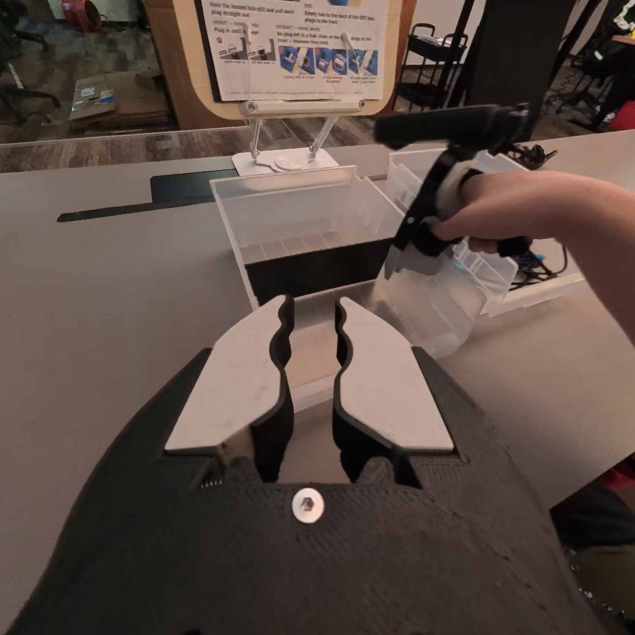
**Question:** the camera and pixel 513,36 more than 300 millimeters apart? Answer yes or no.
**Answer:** yes

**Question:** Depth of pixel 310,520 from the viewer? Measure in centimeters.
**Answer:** It's 5.3 centimeters away.

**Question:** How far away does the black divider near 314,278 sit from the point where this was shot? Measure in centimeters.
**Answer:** It's roughly 32.7 centimeters from the lens.

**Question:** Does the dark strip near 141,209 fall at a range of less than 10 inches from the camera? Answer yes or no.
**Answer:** no

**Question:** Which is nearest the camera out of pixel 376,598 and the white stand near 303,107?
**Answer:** Pixel 376,598.

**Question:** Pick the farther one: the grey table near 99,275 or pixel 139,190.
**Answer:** Pixel 139,190 lies farther out.

